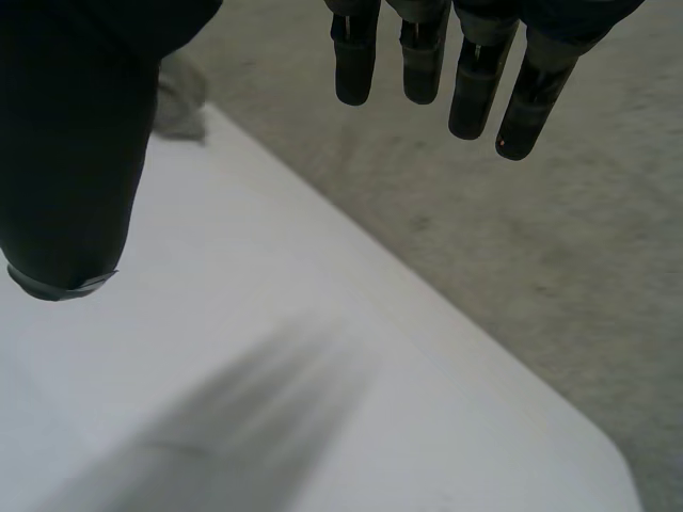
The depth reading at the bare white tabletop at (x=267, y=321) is 38.2 centimetres.
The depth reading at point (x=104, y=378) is 25.4 centimetres.
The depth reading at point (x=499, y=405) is 50.2 centimetres.
